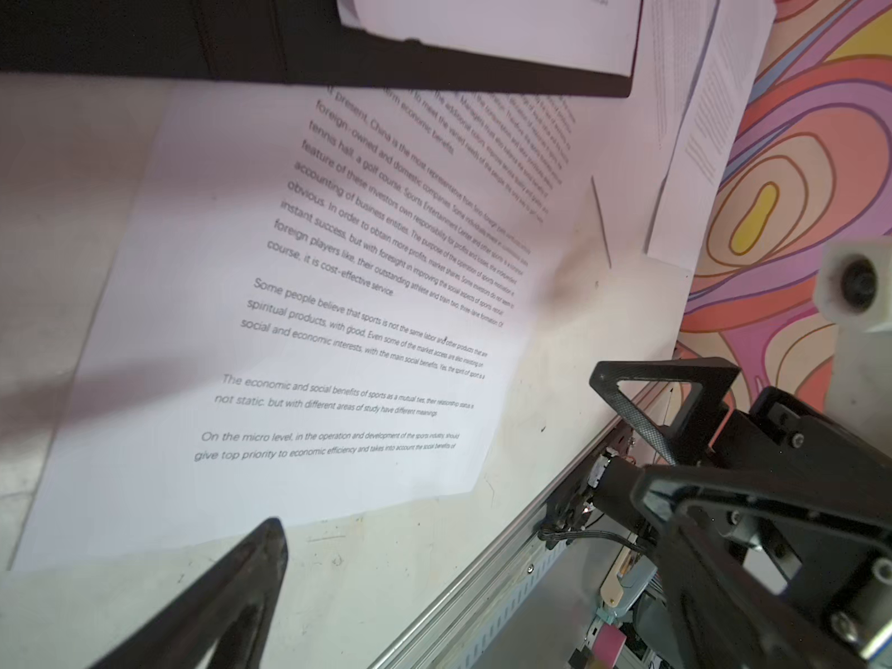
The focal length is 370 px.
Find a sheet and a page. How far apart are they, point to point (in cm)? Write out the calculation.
Sheet: pixel (738, 33), depth ≈ 38.5 cm
Page: pixel (344, 240), depth ≈ 14.2 cm
Offset across the image ≈ 41.3 cm
Depth offset = 38.5 − 14.2 = 24.3 cm
Straight-line distance = √(offset across the image² + depth offset²) = √(41.3² + 24.3²) = 47.9 cm
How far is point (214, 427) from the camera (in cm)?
12.8
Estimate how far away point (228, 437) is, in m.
0.132
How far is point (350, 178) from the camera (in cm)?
13.7
